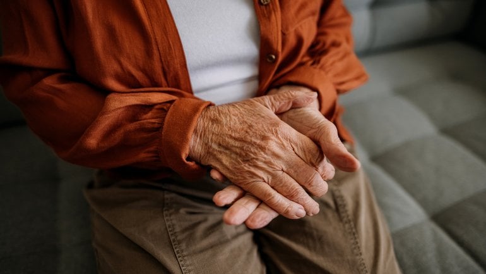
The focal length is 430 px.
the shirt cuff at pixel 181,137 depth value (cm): 52.8
